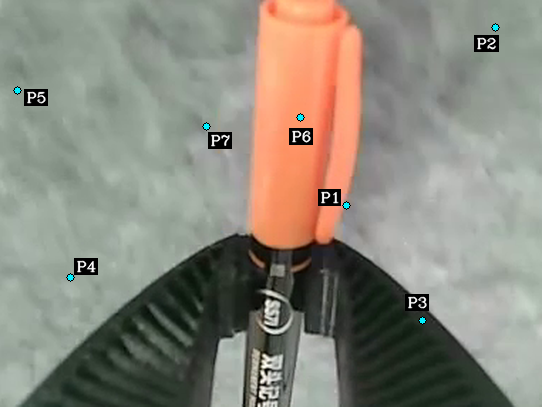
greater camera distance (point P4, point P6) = point P4
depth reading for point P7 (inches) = 6
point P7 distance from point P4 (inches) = 3
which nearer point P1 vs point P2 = point P2
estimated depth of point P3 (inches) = 4
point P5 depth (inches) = 5
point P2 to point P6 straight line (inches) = 2
